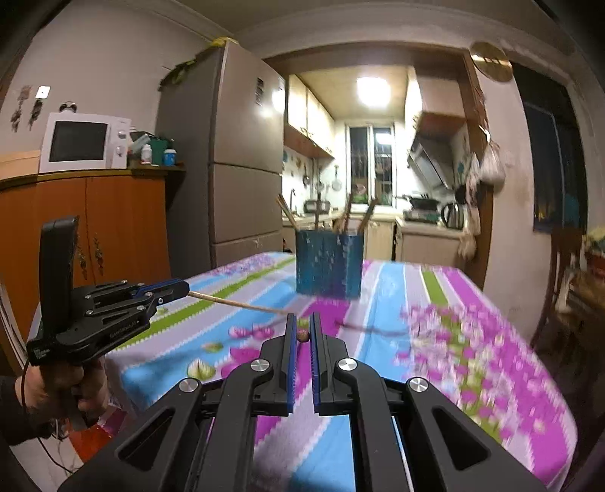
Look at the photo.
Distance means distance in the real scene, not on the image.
Q1. How far do you reckon the point at column 343, row 294 is from the point at column 357, row 224? A rough figure will do. Write numbers in words.
A1. two hundred seventy-one centimetres

Q2. Would you say the point at column 477, row 153 sits under 62 centimetres away from the camera?
A2. nope

Q3. Which of the point at column 415, row 72 and the point at column 329, row 87 is at the front, depth-wise?
A3. the point at column 415, row 72

Q4. Checking: how far is the point at column 357, row 224 from my camera right now? A rough figure will do. Write numbers in words.
A4. three hundred four centimetres

Q5. What's the z-distance of the point at column 343, row 294 from the camera? A rough figure will do. Write numbers in words.
A5. forty-seven centimetres

Q6. Find the distance between the point at column 342, row 243 and the camera. A rough figure will do. Write numbers in words.
A6. forty-five centimetres

Q7. In the actual world, the point at column 415, row 72 is how far from the point at column 483, row 217? A rough figure will do. Write numbers in words.
A7. one hundred nineteen centimetres

